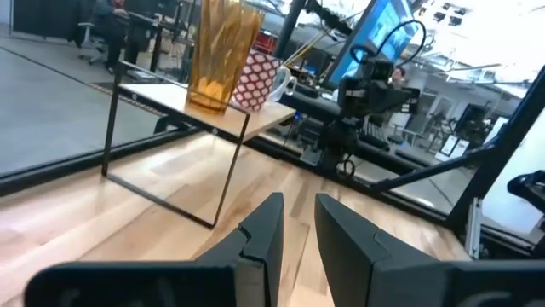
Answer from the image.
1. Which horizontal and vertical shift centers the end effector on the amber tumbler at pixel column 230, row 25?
left 7.0 centimeters, up 9.4 centimeters
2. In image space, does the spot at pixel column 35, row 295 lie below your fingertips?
yes
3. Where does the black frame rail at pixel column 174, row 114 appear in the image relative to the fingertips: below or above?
above
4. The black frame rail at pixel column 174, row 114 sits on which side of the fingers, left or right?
left
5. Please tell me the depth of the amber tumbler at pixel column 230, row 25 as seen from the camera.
36.4 centimeters
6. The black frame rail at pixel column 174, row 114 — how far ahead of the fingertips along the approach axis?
29.5 centimeters
